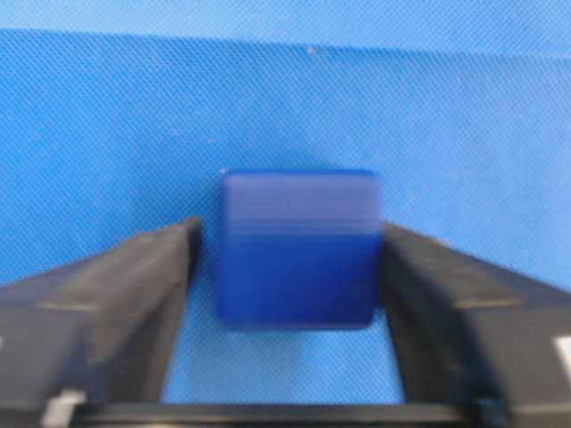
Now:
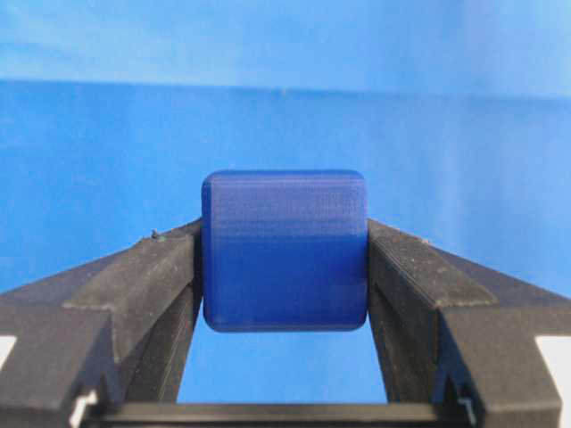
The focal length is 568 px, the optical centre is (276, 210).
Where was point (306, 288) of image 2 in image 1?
moved
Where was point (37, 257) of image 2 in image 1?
out of view
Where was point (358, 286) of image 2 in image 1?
moved
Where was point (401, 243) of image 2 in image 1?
on the gripper
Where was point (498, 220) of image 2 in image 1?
out of view
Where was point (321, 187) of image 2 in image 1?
moved
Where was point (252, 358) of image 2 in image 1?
out of view
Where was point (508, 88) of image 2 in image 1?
out of view
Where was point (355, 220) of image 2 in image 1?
moved
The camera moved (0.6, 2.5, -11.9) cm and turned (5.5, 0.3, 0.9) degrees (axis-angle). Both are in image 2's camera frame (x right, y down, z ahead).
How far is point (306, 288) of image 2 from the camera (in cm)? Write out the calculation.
In image 1: it moved, so can't triangulate
Estimated depth ≈ 14.0 cm
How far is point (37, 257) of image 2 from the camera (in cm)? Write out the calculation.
In image 1: out of view, so can't triangulate
Estimated depth ≈ 28.9 cm
